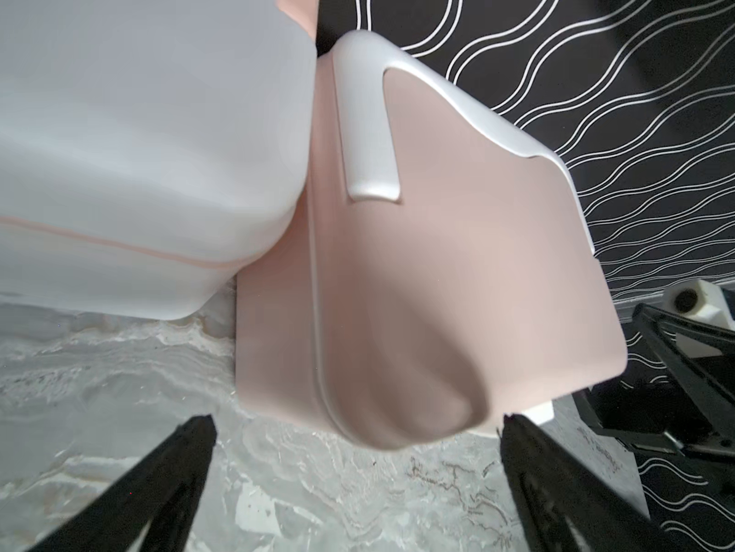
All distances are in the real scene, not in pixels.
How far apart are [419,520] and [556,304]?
0.205 meters

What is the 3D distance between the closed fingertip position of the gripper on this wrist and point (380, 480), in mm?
181

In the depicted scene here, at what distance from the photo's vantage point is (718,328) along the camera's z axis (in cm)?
25.4

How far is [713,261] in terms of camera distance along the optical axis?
469 millimetres

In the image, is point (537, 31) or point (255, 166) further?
point (537, 31)

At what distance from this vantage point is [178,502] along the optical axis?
0.083m

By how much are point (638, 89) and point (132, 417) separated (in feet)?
1.299

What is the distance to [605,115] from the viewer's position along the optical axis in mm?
252

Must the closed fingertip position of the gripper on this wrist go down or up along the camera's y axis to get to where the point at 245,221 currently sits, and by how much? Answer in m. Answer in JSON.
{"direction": "up", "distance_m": 0.059}

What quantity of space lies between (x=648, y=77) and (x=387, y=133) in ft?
0.799

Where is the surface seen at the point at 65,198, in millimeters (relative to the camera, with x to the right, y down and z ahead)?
(-63, -15, 62)

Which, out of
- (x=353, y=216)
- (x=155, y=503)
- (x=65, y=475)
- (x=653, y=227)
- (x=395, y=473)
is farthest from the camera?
(x=653, y=227)

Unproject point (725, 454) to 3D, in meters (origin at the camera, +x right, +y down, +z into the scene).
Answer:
(0.257, 0.119, 0.235)

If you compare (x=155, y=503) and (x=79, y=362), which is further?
(x=79, y=362)

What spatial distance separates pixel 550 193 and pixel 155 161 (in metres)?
0.209

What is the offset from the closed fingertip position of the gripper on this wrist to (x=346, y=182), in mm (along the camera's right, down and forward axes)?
(-5, -76, 5)

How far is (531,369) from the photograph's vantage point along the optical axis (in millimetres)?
131

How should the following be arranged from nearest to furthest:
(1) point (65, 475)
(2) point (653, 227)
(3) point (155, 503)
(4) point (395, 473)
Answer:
(3) point (155, 503), (1) point (65, 475), (4) point (395, 473), (2) point (653, 227)

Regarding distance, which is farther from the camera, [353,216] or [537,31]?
[537,31]

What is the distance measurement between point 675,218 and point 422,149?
43.1 centimetres

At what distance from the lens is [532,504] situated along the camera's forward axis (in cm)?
8.8

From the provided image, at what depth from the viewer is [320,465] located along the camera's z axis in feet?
0.729

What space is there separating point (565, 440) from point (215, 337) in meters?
0.458

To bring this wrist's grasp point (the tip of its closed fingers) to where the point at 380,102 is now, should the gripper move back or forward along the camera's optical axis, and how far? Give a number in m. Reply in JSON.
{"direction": "forward", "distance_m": 0.018}

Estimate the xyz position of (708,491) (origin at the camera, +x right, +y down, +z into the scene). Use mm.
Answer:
(524, 310, 505)

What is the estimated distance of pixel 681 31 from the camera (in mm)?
198

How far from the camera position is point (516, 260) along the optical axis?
0.486ft
